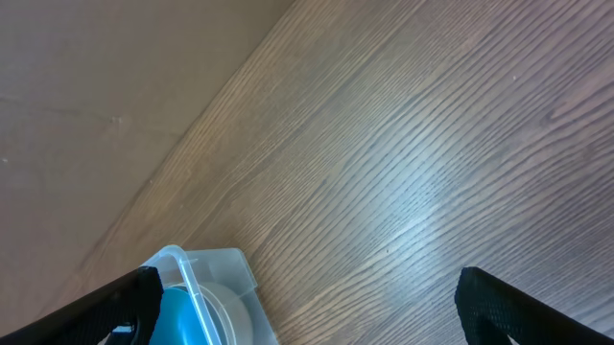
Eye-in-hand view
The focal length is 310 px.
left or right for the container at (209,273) left
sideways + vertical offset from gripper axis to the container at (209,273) 142 mm left / 257 mm down.
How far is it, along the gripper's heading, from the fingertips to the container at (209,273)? 281 mm.
